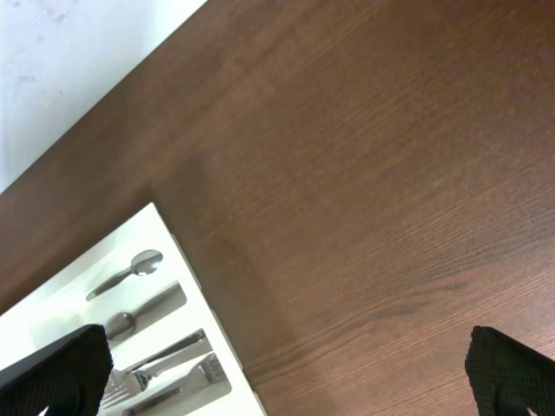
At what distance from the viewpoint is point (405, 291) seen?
14.51 inches

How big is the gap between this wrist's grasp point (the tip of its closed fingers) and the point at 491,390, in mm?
49

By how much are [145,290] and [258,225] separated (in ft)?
0.572

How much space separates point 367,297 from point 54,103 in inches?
17.38

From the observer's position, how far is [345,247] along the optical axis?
1.279ft

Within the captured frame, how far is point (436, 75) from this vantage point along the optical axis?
360 mm

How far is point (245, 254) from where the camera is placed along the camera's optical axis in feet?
1.407

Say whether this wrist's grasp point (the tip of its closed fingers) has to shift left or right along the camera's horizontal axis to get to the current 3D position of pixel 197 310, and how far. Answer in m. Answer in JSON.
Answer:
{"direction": "left", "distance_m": 0.085}

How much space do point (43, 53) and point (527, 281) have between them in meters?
0.533

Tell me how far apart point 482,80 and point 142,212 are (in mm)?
370

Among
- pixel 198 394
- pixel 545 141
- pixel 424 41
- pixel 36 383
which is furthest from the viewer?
pixel 198 394

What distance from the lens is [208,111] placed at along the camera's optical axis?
1.470 feet

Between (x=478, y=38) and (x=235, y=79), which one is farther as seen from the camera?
(x=235, y=79)

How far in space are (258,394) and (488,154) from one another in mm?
349

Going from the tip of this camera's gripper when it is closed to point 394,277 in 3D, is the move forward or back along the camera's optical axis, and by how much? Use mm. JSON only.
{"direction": "forward", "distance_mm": 277}

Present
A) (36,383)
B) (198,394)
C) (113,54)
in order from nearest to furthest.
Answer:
(36,383), (198,394), (113,54)

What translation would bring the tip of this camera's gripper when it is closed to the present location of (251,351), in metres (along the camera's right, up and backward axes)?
(-0.031, -0.129, -0.331)

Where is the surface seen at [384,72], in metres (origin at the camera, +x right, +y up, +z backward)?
(0.109, 0.138, -0.377)

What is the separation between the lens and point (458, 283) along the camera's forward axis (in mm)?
352

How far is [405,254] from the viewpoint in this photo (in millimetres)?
369

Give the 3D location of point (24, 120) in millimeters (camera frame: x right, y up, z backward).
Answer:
(-316, 109, -471)

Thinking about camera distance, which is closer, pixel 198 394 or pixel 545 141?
pixel 545 141

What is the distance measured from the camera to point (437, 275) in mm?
358

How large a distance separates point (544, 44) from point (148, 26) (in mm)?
411

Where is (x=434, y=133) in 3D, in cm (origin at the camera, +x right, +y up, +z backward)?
(15.3, 7.3, -36.1)

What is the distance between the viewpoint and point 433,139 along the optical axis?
361 millimetres
